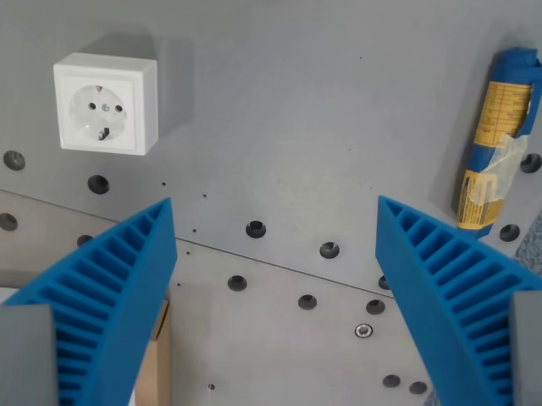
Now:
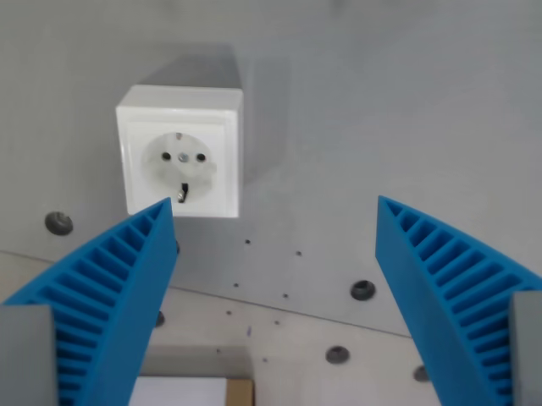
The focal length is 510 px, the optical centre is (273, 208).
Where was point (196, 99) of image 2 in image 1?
[117, 63]
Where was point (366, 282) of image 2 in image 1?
[260, 223]
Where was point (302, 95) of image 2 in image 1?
[203, 67]
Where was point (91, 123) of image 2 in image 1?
[40, 79]
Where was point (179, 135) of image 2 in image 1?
[99, 88]
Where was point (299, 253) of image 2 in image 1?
[204, 195]
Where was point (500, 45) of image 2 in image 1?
[350, 39]
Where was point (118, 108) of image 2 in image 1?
[55, 65]
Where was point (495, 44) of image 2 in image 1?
[346, 38]
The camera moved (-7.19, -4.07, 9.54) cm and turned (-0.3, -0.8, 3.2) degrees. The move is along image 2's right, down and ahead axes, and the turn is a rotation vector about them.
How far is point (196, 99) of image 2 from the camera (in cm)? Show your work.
Match in image 1: (117, 63)
Lens distortion: small
Corrected for the turn = (117, 63) rotated by (0.3, 0.8, -3.2) degrees = (117, 69)
Parallax in x = 117 - 196 = -79 px
Pixels from centre = 117 - 273 = -156 px
Depth = (focal length * move right - pixels from centre * move ahead) / parallax = (510 * (-7.19) - (-156) * 9.54) / (-79) = (-3666.9 - (-1488.24)) / (-79) = -2178.66 / (-79) = 27.6 cm
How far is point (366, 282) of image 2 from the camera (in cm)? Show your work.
Match in image 1: (260, 223)
Lens distortion: small
Corrected for the turn = (260, 223) rotated by (0.3, 0.8, -3.2) degrees = (268, 221)
Parallax in x = 268 - 366 = -98 px
Pixels from centre = 268 - 273 = -5 px
Depth = (focal length * move right - pixels from centre * move ahead) / parallax = (510 * (-7.19) - (-5) * 9.54) / (-98) = (-3666.9 - (-47.7)) / (-98) = -3619.2 / (-98) = 36.9 cm
